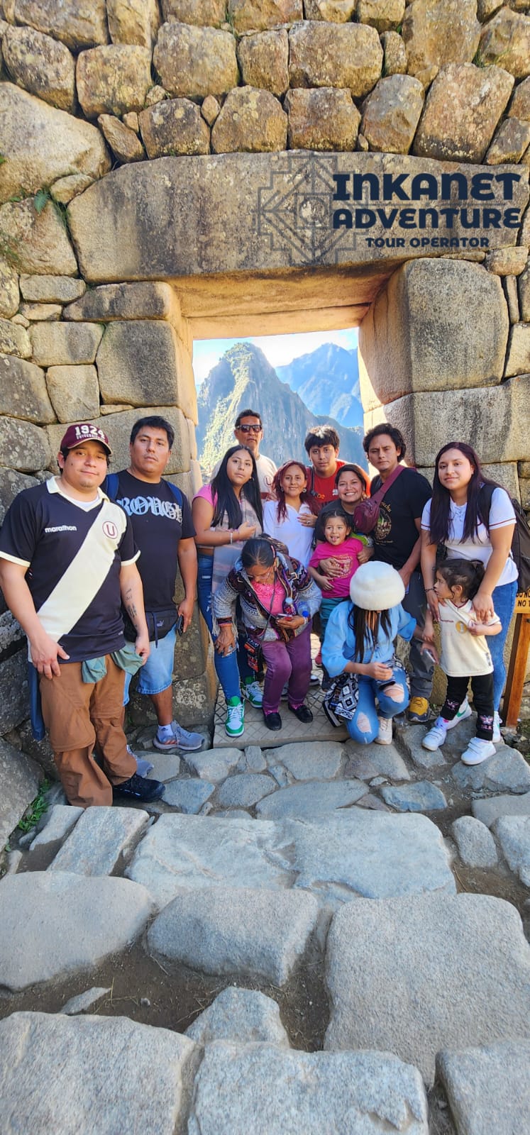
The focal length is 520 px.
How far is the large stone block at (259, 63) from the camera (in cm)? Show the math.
Edge pixels: (278, 29), (278, 97)
Actual span ≈ 35.3 cm
Apparent span = 97 - 29 = 68 px
Distance from the camera = focal length × actual span / apparent span = 520 × 35.3 / 68 = 269.9 cm
